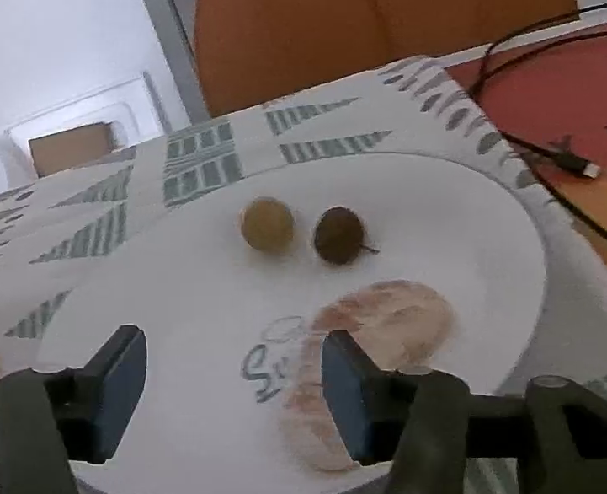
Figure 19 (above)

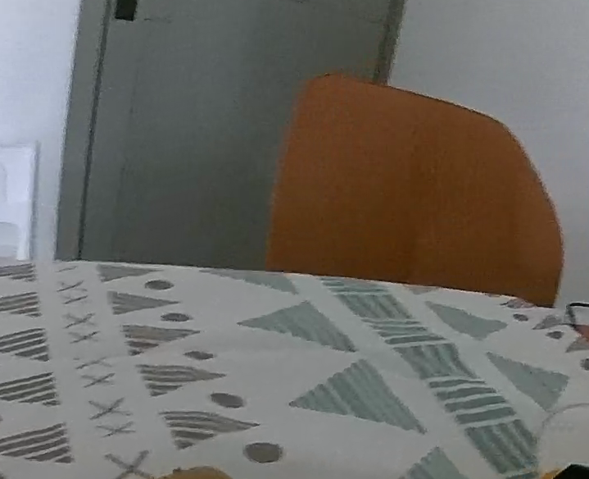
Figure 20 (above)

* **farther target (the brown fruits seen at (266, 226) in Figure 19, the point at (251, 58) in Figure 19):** The point at (251, 58) in Figure 19.
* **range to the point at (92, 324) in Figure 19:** 27 centimetres.
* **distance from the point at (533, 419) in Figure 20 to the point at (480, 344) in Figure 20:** 9 centimetres.
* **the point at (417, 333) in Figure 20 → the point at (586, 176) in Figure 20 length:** 85 centimetres.
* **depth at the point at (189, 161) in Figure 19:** 46 centimetres.
